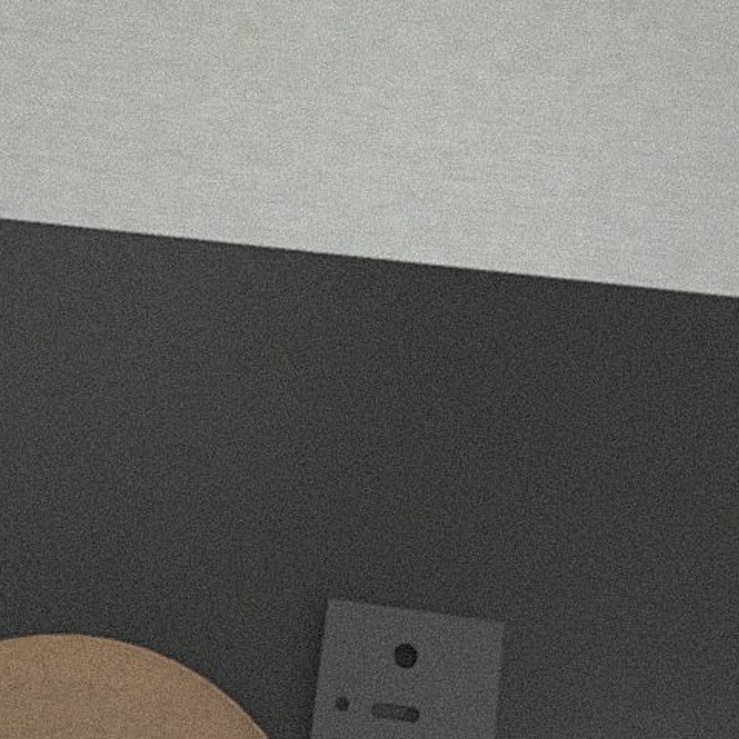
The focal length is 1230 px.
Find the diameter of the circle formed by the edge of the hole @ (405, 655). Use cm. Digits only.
0.9
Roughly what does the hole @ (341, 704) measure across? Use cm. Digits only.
0.5
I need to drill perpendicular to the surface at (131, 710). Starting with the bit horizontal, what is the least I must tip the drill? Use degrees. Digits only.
90
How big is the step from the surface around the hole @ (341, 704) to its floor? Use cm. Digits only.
0.7
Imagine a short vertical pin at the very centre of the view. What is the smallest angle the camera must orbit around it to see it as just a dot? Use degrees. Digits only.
18
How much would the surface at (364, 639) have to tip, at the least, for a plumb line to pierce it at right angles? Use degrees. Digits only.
0
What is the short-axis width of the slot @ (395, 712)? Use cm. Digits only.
0.5
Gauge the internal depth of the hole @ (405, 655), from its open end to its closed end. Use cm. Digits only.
1.7
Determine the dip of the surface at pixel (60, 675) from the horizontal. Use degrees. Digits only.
20
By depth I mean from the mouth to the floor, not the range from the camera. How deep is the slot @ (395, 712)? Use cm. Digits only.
0.8
